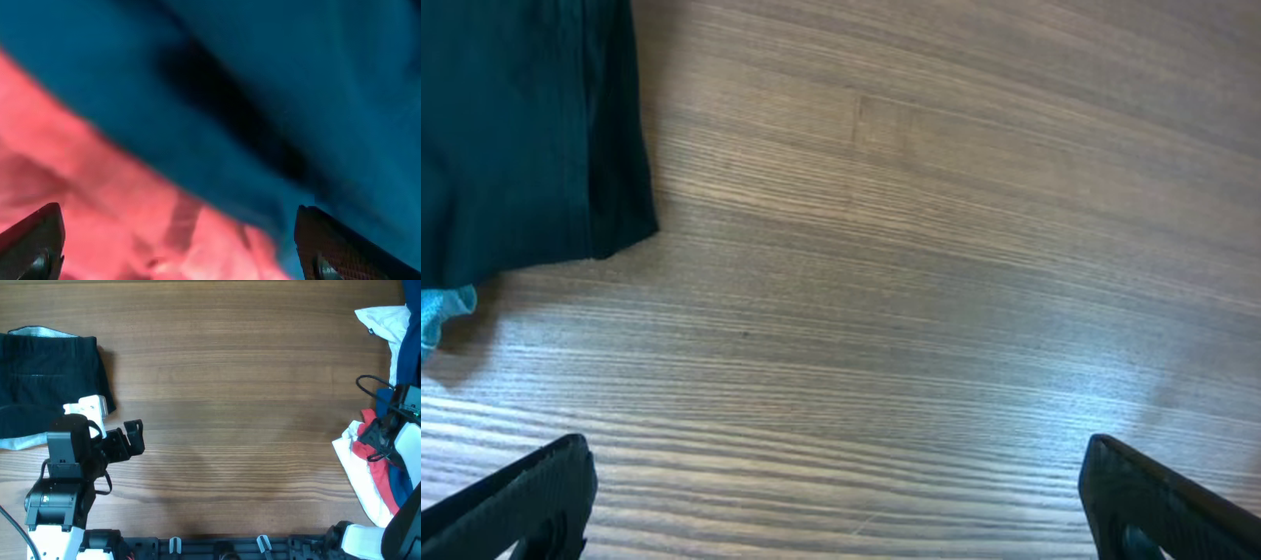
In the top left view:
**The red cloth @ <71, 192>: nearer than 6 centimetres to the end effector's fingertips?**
yes

